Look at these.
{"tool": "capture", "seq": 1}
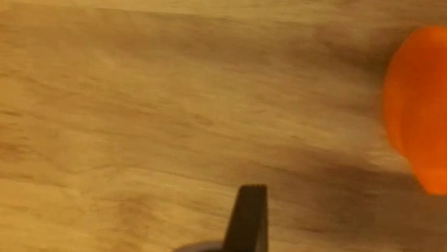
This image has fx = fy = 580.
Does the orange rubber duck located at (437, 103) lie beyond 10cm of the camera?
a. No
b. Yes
b
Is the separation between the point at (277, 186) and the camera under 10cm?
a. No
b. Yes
a
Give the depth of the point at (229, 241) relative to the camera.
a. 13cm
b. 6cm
a
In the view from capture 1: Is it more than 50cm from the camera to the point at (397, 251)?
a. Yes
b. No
b
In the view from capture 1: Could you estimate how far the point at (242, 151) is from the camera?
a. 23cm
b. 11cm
a
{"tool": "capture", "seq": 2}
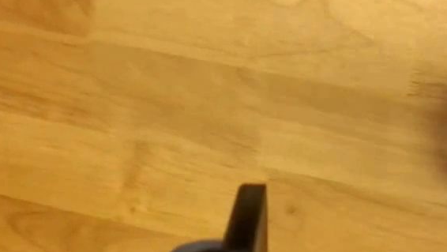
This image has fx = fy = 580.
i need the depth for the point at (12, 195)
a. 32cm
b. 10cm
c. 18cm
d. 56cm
d
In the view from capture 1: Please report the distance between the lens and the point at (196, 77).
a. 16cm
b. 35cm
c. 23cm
c
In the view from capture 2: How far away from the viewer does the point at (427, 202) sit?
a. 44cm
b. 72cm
a
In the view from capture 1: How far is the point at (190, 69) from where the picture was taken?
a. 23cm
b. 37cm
a
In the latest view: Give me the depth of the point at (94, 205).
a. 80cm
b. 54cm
b
